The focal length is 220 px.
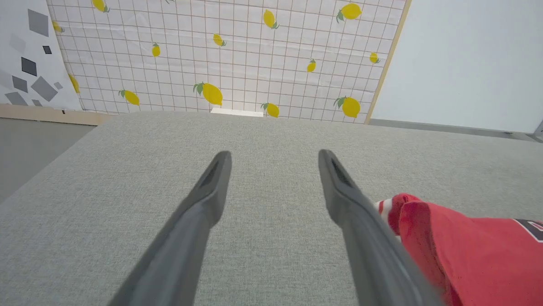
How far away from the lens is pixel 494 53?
1.011 m

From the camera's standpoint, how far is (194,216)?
7.2cm

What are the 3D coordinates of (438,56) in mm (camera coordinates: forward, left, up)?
(1017, -787, 451)

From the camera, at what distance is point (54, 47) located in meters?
0.778

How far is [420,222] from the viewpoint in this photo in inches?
7.62

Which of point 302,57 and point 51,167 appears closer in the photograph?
point 51,167

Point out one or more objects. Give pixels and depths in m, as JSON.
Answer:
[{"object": "garment", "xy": [476, 259], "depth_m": 0.180}, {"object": "lemon-patterned screen", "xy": [230, 54], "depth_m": 0.820}]

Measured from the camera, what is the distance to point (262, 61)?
842 mm

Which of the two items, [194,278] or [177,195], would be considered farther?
[177,195]

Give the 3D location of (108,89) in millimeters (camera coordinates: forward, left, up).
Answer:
(888, 684, 266)

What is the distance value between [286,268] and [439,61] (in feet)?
4.161

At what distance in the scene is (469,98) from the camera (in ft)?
3.754

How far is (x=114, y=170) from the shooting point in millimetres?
274

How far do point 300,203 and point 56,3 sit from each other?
1.075 metres

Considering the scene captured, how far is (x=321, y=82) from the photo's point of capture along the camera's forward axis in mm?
896

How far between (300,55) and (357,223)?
0.863m

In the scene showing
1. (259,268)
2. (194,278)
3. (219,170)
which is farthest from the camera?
(259,268)
